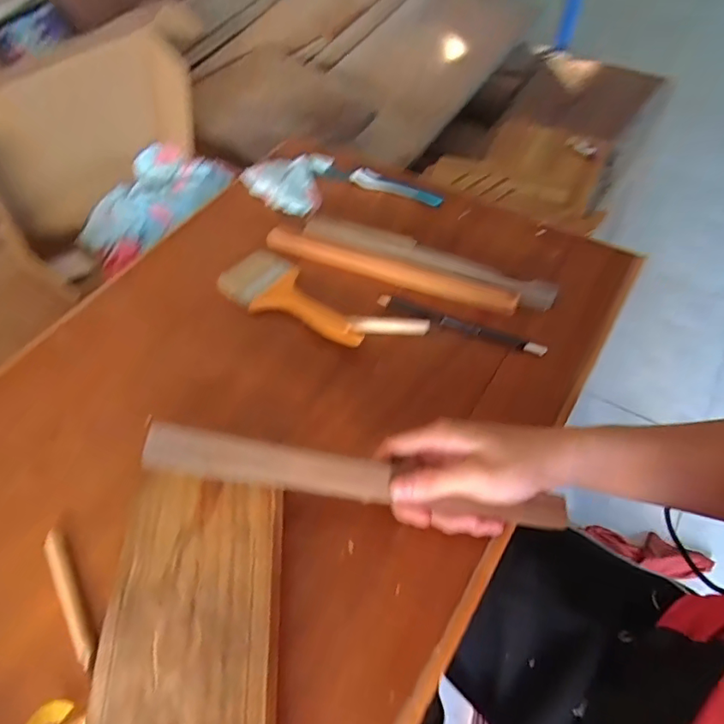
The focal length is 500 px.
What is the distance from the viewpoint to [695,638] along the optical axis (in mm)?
417

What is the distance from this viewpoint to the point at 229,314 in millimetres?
533

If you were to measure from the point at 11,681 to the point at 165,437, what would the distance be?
20.0 cm

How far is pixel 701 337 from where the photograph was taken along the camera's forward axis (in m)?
1.353

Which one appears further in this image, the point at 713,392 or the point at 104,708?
the point at 713,392

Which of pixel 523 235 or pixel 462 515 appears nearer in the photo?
pixel 462 515

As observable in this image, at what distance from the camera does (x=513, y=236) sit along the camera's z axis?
595 mm

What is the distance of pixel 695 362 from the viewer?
132.3cm

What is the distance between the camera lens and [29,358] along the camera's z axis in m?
0.510

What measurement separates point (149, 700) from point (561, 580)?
1.146 feet

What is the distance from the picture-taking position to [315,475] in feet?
1.207

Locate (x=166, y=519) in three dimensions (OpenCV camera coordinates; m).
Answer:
(-0.145, 0.117, 0.367)

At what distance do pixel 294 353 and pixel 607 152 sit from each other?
0.857 metres

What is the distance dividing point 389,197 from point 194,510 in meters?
0.443

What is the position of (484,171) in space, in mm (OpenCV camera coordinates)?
(242, -377, 1022)

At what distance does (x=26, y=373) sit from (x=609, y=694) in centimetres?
62.5

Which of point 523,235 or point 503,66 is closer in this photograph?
point 523,235

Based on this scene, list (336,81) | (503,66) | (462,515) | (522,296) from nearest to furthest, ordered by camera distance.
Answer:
1. (462,515)
2. (522,296)
3. (336,81)
4. (503,66)

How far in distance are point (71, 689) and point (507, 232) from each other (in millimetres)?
590

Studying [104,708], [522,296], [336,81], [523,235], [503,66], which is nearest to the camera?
[104,708]

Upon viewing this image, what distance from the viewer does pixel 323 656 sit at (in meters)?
0.346

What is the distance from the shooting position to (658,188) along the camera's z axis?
1.475m

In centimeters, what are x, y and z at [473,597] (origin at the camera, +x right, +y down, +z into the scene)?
(8.3, 17.7, 37.4)
